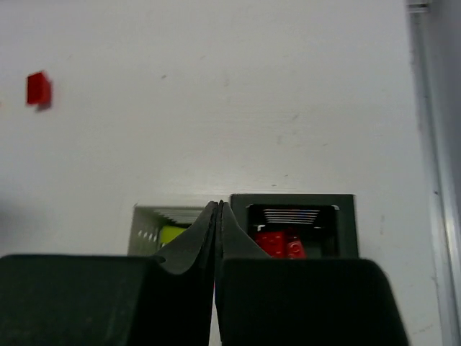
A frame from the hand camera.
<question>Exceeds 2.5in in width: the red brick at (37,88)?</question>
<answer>No</answer>
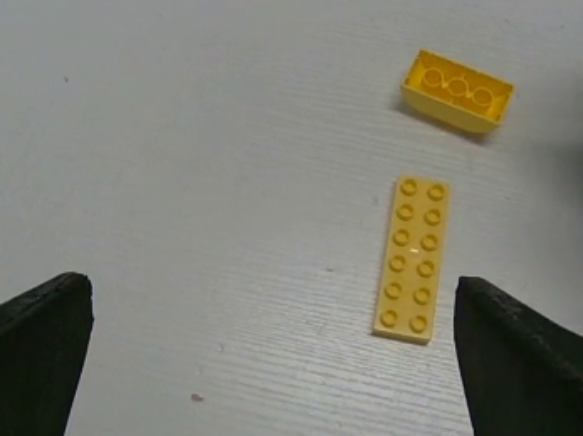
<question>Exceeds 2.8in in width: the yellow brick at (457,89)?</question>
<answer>No</answer>
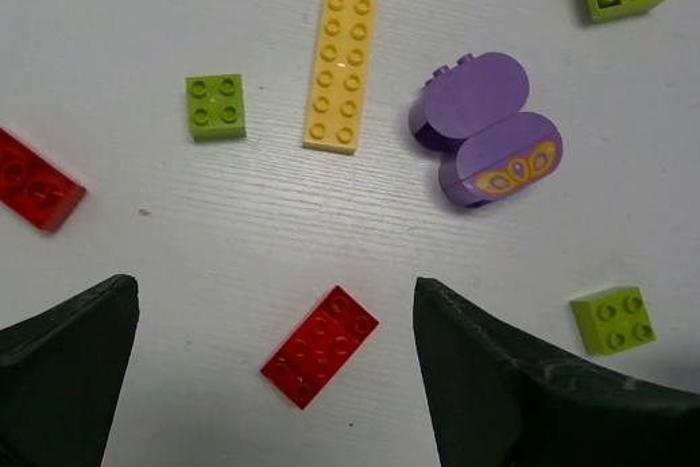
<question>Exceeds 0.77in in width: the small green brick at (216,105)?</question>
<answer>Yes</answer>
